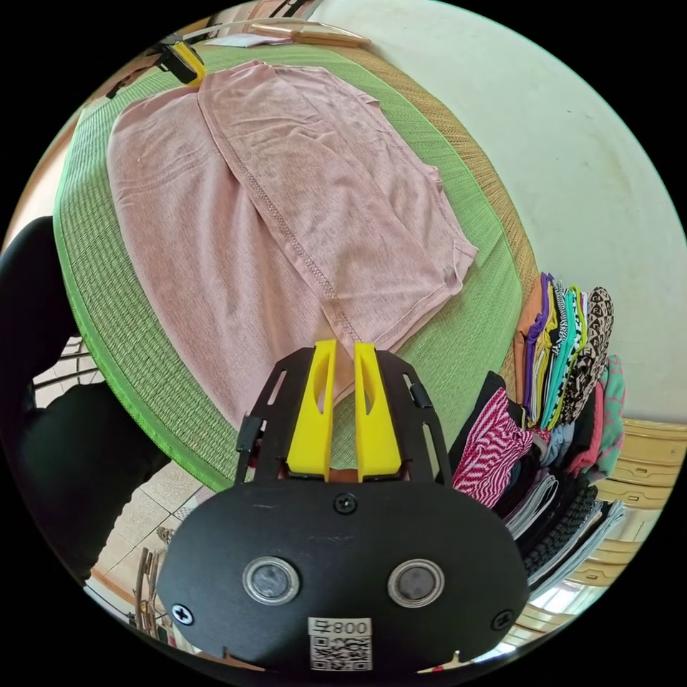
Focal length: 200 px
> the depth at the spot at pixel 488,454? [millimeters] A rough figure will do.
It's 277 mm away.
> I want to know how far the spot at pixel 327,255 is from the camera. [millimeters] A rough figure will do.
About 178 mm.
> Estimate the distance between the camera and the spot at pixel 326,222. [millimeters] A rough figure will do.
I'd estimate 176 mm.
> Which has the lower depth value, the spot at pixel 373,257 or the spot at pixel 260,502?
That's the spot at pixel 260,502.
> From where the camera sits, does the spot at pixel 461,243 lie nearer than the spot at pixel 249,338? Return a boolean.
false
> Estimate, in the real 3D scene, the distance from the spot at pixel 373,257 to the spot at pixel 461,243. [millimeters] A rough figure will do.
175 mm
